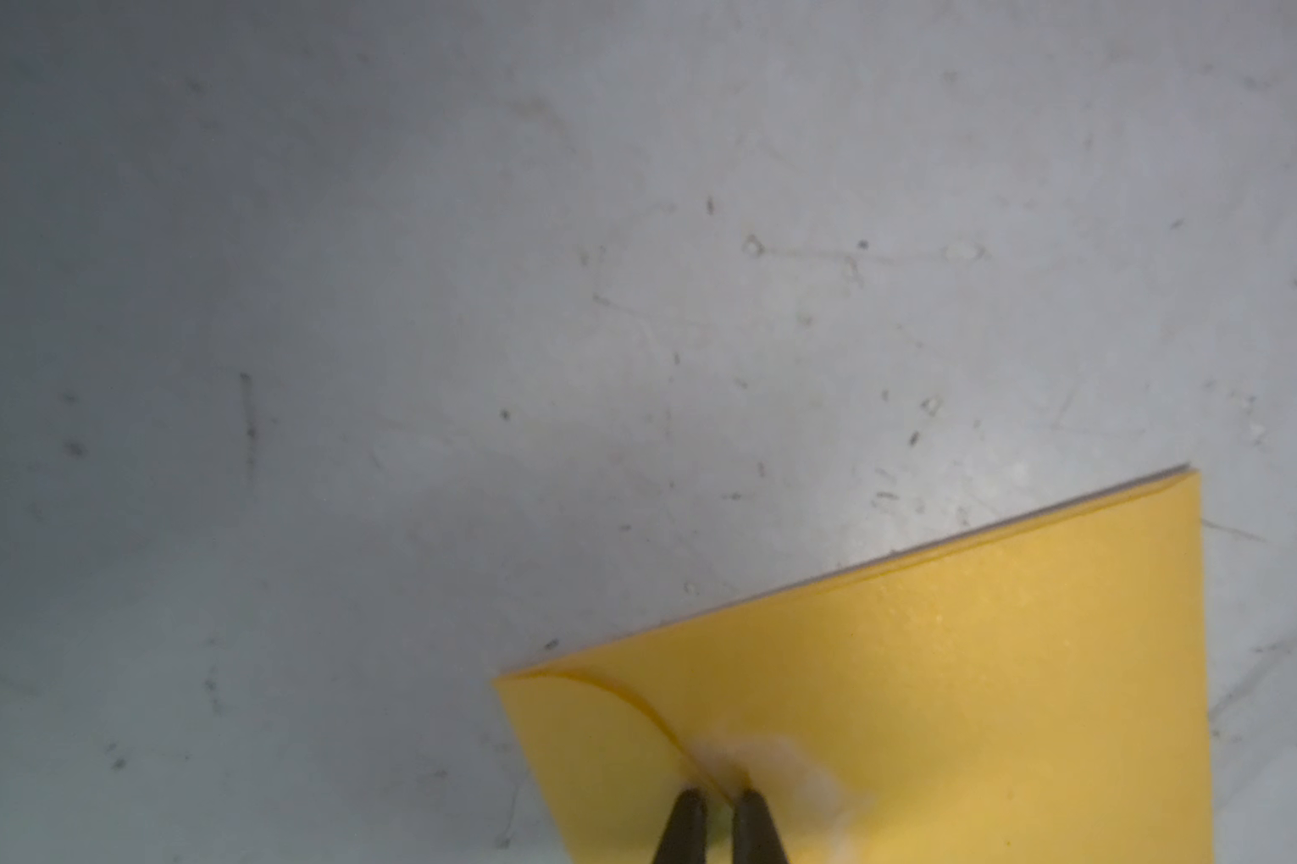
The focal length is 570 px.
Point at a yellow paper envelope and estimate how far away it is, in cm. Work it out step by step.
Position in the image: (953, 704)
Endpoints: (532, 771), (1208, 743)
Size in pixels = √((1208 − 532)² + (771 − 743)²) = 677 px
Real size ≈ 11.6 cm
Depth = focal length × real size ÷ size in pixels = 570 × 11.6 ÷ 677 = 9.8 cm
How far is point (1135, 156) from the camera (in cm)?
7.2
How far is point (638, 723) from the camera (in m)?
0.09
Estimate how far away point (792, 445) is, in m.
0.08
